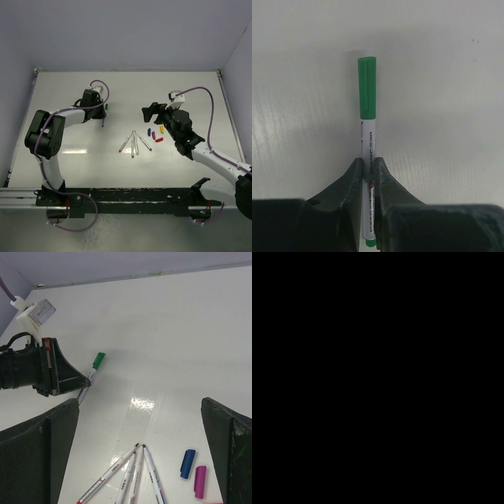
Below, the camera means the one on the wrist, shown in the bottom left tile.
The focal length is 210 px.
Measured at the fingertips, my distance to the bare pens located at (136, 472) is 8.0 inches.
